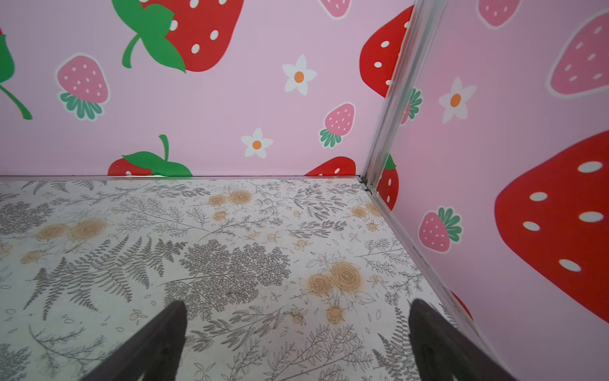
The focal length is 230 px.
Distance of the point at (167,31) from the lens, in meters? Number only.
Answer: 0.336
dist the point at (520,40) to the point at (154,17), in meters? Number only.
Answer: 0.488
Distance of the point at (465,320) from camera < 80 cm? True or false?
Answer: true
